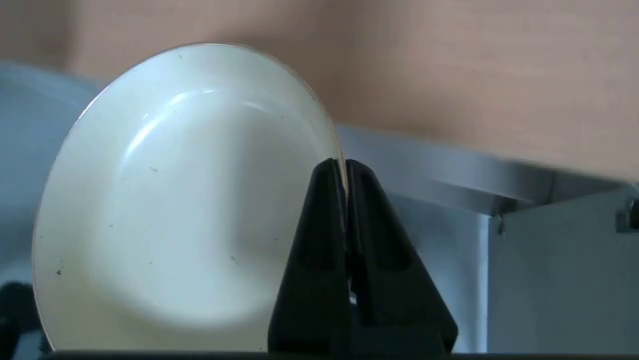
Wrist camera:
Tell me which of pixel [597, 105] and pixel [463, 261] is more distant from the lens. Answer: pixel [463, 261]
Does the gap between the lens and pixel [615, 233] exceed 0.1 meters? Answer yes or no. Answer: Yes.
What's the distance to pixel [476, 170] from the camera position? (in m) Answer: 0.48
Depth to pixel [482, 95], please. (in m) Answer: 0.17
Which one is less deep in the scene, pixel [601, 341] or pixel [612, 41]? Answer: pixel [612, 41]
